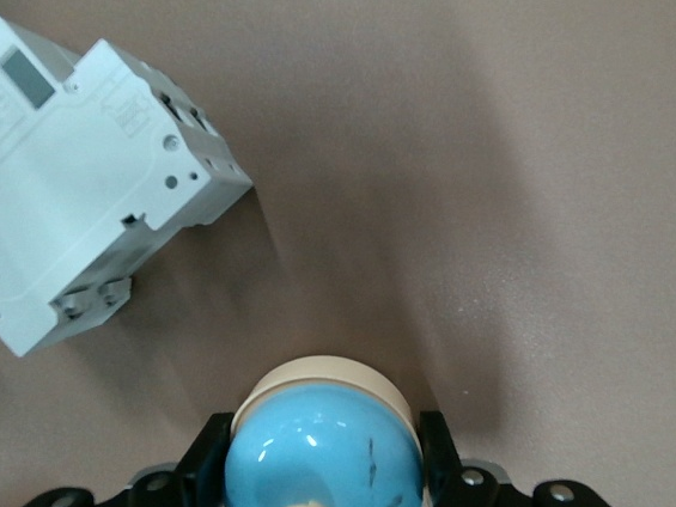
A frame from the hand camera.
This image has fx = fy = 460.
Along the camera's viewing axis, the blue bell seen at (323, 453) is 11.4 centimeters out.
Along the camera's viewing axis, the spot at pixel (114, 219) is 11.7 centimeters out.
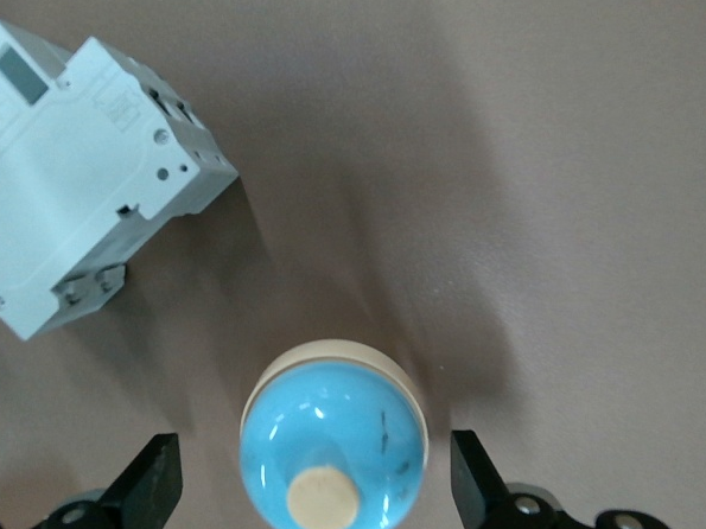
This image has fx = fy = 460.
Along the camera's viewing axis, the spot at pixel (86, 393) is 16.6 centimeters out.
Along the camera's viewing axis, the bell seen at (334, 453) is 12.5 centimeters out.
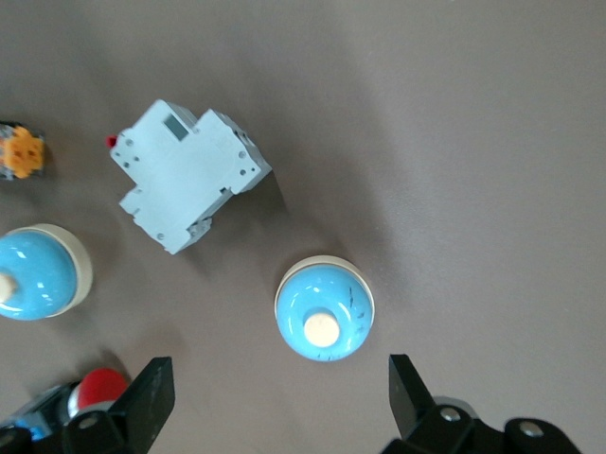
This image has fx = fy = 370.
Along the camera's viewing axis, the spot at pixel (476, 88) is 21.2 centimeters out.
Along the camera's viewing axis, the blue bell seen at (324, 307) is 20.5 centimeters out.
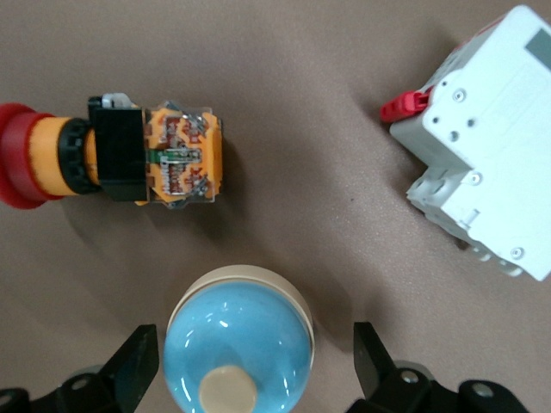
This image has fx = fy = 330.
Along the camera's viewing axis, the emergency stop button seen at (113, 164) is 11.1 centimeters out.
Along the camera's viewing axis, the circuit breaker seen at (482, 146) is 10.3 centimeters out.
